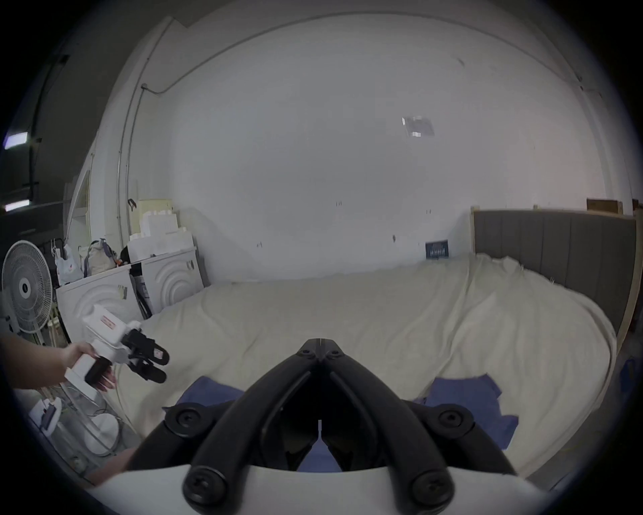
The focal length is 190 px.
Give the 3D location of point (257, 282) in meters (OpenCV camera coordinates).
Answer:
(-0.439, 0.169, 1.252)

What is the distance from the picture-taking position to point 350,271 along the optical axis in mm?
1318

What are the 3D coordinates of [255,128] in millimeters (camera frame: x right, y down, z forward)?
(-535, -1033, 1241)

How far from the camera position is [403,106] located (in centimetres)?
102.6

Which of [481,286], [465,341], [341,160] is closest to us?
[465,341]

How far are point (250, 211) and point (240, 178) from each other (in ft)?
0.951

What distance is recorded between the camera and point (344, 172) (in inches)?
47.37

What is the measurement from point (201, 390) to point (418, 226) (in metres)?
1.381

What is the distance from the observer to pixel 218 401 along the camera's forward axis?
0.976 feet

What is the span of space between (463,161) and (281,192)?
54.63 inches

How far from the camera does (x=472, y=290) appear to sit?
1.877 ft

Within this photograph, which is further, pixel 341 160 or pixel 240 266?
pixel 240 266

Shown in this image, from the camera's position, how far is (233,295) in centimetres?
102.9

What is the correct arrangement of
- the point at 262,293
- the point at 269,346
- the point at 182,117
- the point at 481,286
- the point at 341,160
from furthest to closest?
1. the point at 182,117
2. the point at 341,160
3. the point at 262,293
4. the point at 481,286
5. the point at 269,346

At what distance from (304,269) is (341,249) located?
0.305 meters

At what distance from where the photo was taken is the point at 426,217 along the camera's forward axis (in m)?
1.160

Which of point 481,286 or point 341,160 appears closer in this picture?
point 481,286

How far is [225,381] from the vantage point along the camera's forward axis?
37.0 cm

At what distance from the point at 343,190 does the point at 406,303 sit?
87.4 cm

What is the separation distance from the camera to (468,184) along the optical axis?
3.447 feet

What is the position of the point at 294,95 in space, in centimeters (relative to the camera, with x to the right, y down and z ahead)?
(-21.2, -127.9, 113.7)

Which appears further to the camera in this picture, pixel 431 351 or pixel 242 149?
pixel 242 149

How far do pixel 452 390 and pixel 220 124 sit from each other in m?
2.095
